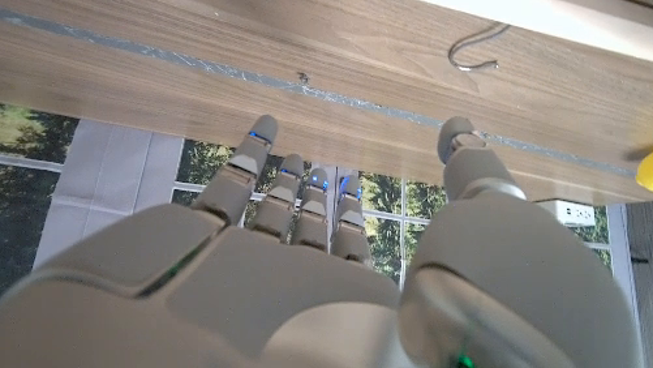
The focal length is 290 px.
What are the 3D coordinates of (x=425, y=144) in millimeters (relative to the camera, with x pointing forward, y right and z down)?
(436, 155, -57)

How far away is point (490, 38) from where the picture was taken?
0.720 feet

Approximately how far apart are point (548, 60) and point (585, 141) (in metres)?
0.22

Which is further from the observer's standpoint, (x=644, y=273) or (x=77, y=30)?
(x=644, y=273)

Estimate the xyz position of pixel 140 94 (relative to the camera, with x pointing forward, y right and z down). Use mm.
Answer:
(390, -236, -106)

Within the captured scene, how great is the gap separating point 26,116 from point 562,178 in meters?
0.91

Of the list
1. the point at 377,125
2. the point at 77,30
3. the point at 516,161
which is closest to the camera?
the point at 77,30

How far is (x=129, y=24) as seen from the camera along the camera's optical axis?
10.26 inches

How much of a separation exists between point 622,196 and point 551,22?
678mm

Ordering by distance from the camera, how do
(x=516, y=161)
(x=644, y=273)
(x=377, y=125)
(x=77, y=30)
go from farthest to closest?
(x=644, y=273) > (x=516, y=161) > (x=377, y=125) > (x=77, y=30)

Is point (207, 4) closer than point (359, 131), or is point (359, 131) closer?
point (207, 4)

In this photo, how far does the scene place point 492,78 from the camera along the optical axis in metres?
0.27

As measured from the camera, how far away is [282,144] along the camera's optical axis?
506 mm

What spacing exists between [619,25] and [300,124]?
0.34m

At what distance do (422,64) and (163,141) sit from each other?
454mm

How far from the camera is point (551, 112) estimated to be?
1.011 ft

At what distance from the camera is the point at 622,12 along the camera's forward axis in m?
0.17

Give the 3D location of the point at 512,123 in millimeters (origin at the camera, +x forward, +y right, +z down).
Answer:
(342, 233, -70)

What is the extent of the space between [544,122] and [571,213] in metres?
0.51

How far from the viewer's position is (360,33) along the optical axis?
234 millimetres

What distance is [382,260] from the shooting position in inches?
23.15

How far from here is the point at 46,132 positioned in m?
0.48

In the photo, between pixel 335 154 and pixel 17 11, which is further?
pixel 335 154
